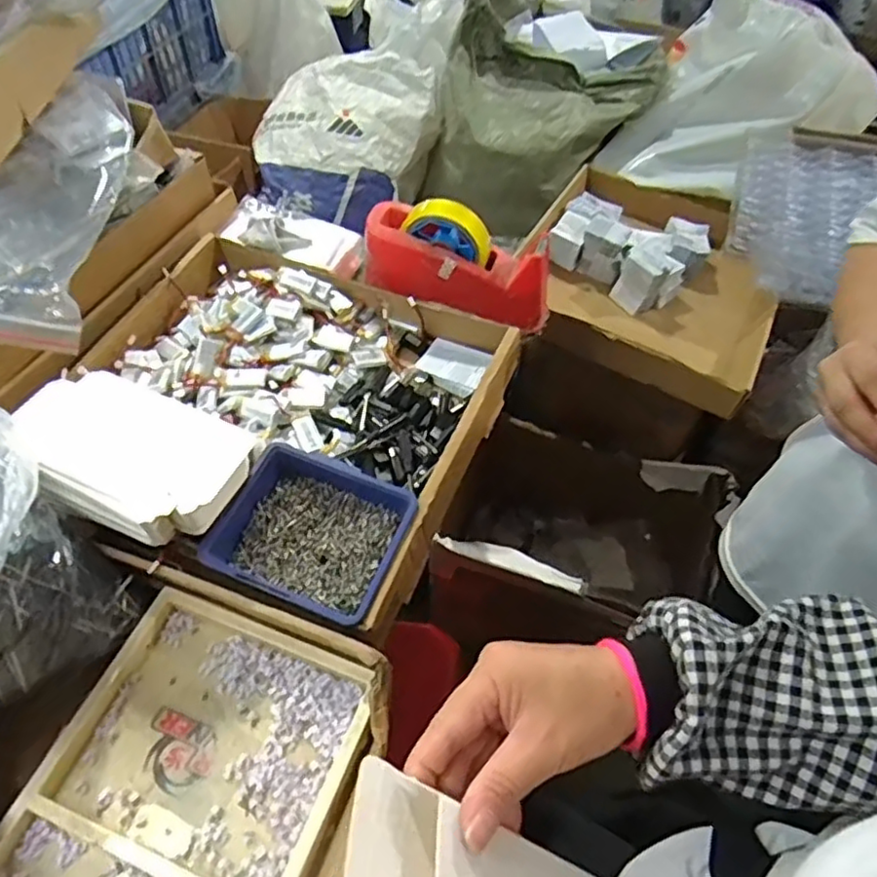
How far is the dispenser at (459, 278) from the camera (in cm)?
70.1
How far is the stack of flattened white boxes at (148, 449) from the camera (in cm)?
50.9
